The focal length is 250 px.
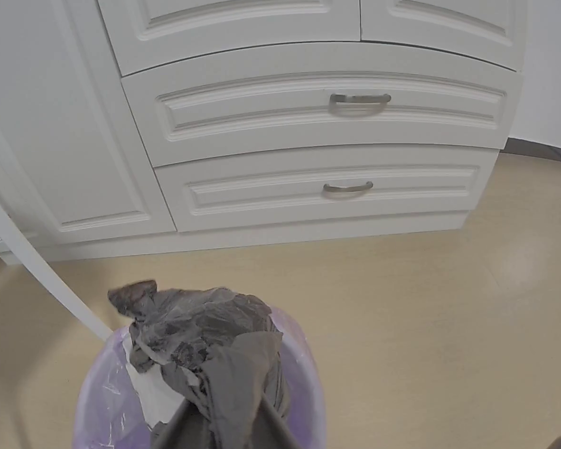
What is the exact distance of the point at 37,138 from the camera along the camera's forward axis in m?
0.35

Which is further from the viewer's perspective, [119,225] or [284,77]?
[119,225]

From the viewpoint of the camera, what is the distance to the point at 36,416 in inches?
9.79

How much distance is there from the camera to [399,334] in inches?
17.97

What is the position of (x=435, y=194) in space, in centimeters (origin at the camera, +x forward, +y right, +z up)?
(58.1, 38.5, 7.7)

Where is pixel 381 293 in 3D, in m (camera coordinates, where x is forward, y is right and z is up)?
(0.532, 0.228, -0.147)

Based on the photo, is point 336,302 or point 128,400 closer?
point 128,400

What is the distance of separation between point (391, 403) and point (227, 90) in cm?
59.6

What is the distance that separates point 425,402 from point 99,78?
0.80 m

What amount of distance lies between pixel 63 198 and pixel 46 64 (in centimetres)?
31.8

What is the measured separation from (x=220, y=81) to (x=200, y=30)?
0.293 ft

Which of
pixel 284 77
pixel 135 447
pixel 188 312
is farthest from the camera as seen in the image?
pixel 284 77

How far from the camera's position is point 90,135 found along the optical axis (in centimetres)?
37.9

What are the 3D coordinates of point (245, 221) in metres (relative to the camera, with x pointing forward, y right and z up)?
(0.578, -0.082, 0.007)

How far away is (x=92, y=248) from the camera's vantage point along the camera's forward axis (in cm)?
57.5

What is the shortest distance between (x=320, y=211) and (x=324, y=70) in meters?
0.30

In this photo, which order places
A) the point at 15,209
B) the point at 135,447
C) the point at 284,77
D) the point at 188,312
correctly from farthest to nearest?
the point at 15,209, the point at 284,77, the point at 135,447, the point at 188,312

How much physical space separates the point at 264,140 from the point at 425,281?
18.86 inches

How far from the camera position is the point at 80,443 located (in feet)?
0.38

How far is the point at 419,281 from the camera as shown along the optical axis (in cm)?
55.4

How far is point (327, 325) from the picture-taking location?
1.558ft

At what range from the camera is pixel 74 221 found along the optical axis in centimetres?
50.1

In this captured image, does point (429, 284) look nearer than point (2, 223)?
No
